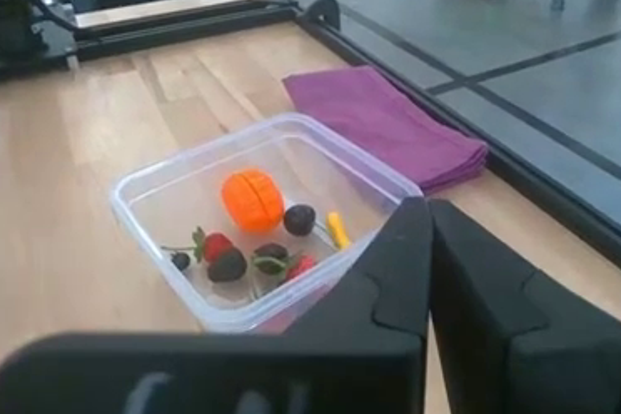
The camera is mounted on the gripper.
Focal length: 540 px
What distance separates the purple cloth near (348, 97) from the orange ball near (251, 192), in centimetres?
21.5
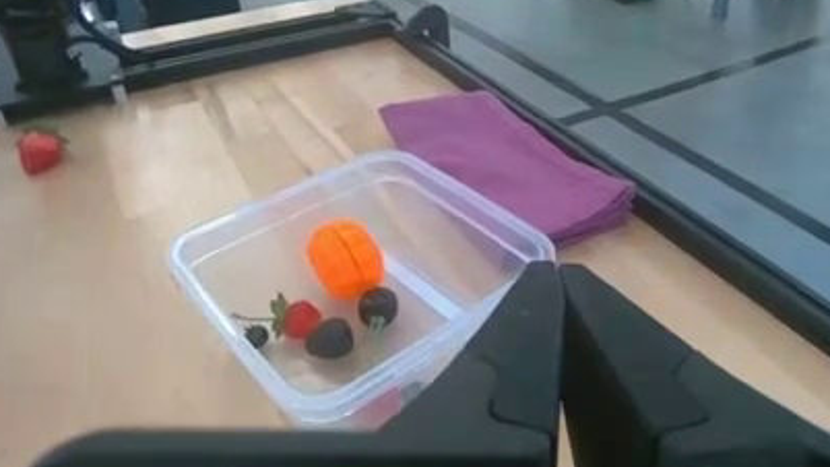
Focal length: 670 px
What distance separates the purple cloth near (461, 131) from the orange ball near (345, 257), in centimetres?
21.9
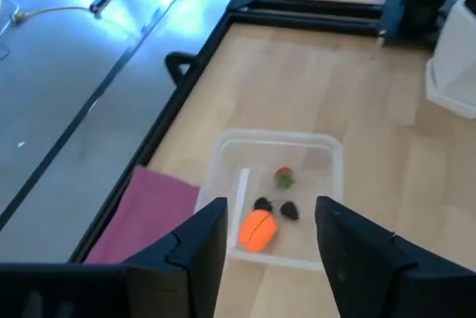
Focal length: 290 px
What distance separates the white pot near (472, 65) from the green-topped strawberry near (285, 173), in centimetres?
27.4
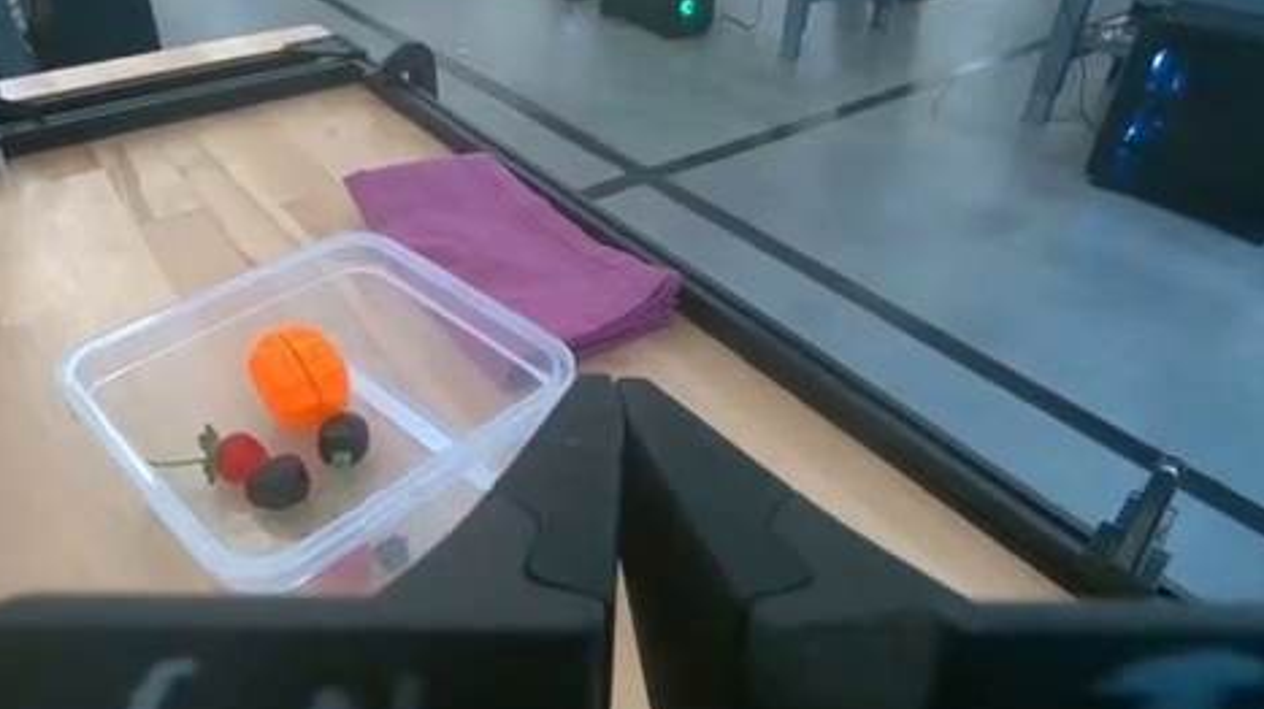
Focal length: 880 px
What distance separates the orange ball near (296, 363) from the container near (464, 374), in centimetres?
8.9
